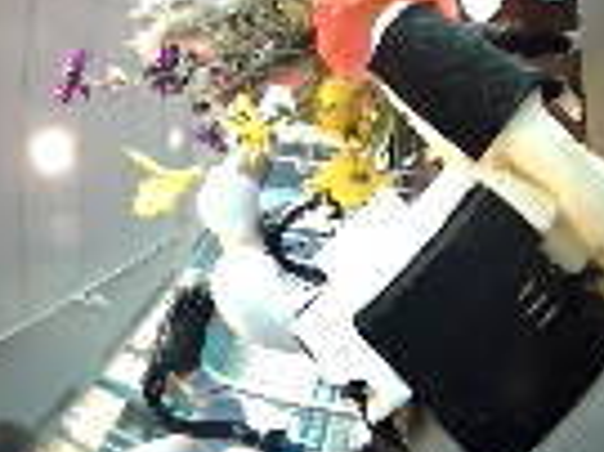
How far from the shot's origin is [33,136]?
5.267ft

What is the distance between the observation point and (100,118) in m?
2.182

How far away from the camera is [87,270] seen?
8.213 ft

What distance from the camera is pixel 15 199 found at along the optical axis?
1605mm

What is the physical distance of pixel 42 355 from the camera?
216.0 cm

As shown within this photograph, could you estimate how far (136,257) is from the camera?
10.691 ft

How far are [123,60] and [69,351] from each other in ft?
8.316

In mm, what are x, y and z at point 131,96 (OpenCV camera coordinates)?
(-1440, -1056, 2488)

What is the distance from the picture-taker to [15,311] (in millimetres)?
1815

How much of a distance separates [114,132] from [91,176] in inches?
16.71

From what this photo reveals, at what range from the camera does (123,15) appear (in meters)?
2.050

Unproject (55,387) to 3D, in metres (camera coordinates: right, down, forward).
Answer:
(-1.918, 1.540, 2.389)

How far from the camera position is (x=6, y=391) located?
5.994 ft

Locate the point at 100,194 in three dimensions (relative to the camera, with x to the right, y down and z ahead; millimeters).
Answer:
(-1603, -175, 2441)
